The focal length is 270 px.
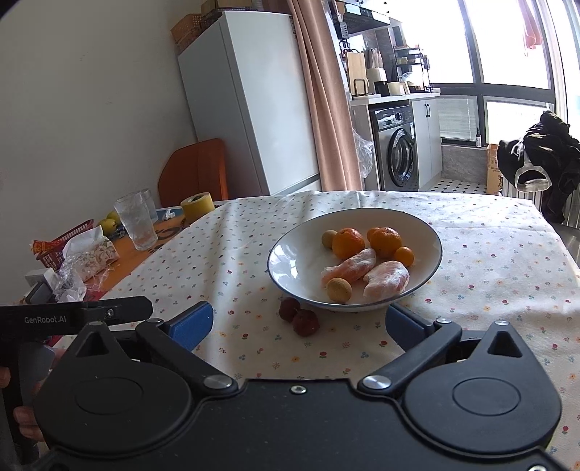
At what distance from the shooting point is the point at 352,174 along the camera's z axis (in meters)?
1.40

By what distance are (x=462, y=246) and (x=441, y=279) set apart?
0.08 meters

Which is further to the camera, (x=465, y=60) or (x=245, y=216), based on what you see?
(x=465, y=60)

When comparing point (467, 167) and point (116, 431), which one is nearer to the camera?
point (116, 431)

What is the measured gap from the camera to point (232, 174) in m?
1.25

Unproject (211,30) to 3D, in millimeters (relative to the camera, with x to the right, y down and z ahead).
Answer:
(-376, -912, 874)

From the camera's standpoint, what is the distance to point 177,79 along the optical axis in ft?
3.96

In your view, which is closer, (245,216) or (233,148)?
(245,216)

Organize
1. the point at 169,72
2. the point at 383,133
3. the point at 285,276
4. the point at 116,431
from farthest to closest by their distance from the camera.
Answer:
1. the point at 383,133
2. the point at 169,72
3. the point at 285,276
4. the point at 116,431

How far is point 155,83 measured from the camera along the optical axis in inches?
44.65

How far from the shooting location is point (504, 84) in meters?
1.63

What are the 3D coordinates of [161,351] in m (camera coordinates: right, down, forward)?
(-0.040, 0.033, 0.066)

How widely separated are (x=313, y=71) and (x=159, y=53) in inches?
34.10

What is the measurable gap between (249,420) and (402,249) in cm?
28.9

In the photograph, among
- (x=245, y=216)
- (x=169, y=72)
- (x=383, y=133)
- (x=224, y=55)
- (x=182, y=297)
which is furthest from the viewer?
(x=383, y=133)

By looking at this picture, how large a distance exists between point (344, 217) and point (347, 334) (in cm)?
19.6

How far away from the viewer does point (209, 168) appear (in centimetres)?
117.8

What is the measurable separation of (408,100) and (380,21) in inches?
29.39

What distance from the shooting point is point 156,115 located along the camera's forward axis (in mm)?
1194

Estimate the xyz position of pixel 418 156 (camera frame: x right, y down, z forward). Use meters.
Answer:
(1.012, -0.693, 2.033)

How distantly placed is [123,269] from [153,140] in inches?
40.55

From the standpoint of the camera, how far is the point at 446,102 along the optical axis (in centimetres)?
221.4

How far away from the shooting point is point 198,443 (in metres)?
0.04
